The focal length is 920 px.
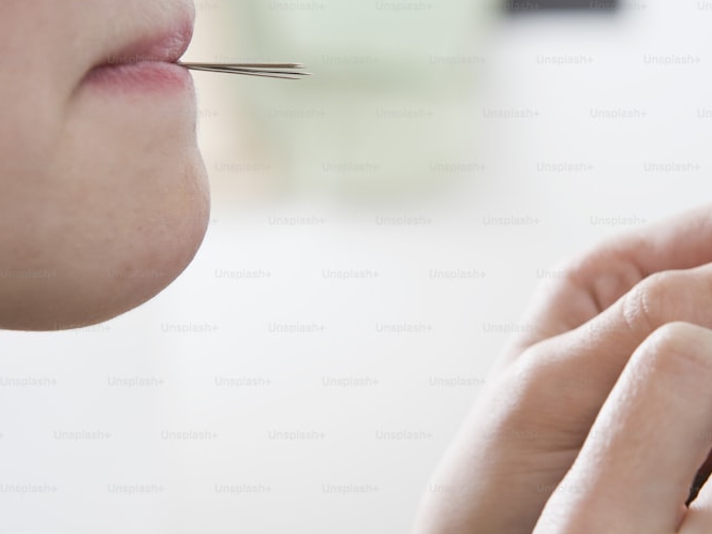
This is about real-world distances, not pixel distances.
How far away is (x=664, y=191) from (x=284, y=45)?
3.31ft

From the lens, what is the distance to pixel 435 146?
2383mm

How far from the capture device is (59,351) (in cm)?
215

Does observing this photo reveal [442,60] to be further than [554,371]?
Yes

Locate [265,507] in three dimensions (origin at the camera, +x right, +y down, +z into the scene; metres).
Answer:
(-0.21, 0.57, 2.18)

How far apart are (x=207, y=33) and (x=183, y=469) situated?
104cm

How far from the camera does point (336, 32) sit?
92.6 inches

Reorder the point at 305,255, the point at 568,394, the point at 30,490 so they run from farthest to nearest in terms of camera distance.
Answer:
the point at 305,255 → the point at 30,490 → the point at 568,394

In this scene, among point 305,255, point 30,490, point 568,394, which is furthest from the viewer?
point 305,255

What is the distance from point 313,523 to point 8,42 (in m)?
1.82

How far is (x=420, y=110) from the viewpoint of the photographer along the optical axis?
7.77 ft

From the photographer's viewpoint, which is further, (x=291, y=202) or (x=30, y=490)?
(x=291, y=202)

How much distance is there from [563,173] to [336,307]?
2.21 feet

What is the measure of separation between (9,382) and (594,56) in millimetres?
1595

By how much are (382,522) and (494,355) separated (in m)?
0.48

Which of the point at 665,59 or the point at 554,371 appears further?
the point at 665,59

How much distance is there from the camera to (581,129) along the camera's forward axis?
2.34 meters

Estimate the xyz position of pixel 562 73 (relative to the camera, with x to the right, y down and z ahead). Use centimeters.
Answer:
(53, -50, 237)

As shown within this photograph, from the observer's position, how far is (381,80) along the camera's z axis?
2361mm

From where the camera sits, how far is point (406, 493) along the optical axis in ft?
7.05

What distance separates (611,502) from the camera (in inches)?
17.3

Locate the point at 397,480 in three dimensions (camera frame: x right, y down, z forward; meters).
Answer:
(0.10, 0.50, 2.16)

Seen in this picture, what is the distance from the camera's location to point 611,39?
7.52 feet
